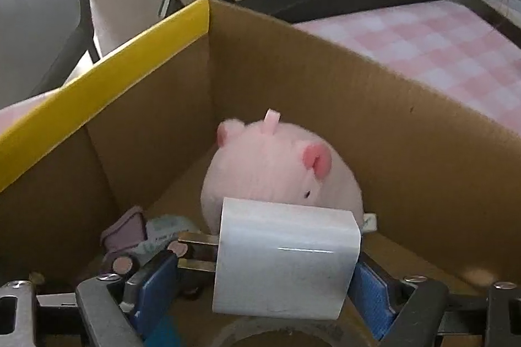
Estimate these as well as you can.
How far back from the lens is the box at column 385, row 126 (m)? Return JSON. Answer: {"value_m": 0.197}
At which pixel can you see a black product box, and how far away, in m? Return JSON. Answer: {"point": null, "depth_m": null}
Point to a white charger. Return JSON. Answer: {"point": [286, 264]}
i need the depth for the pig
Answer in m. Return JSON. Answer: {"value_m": 0.146}
